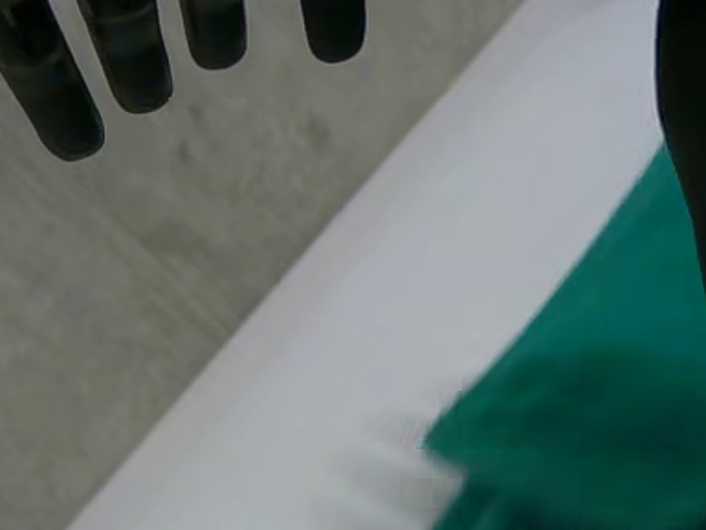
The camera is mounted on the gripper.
Please report the distance between the lens and pixel x=55, y=277. Measure in meters. Roughly is fine. Just the number.
0.62
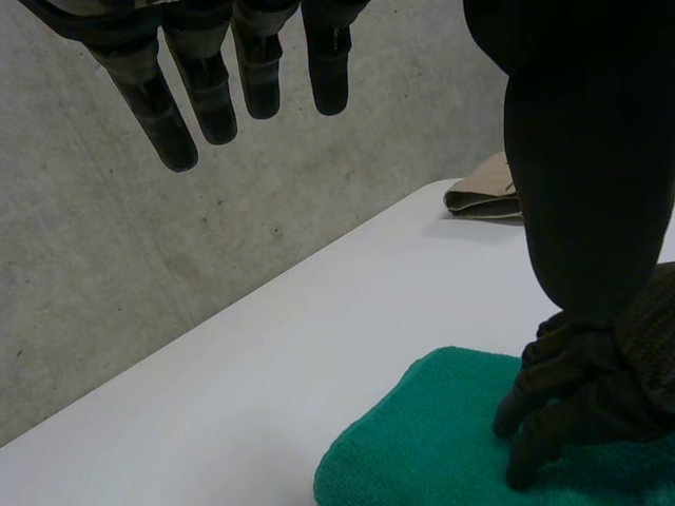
Please report the distance between the lens and pixel x=442, y=55. Measure in meters. Roughly is fine. Just the number.
1.00
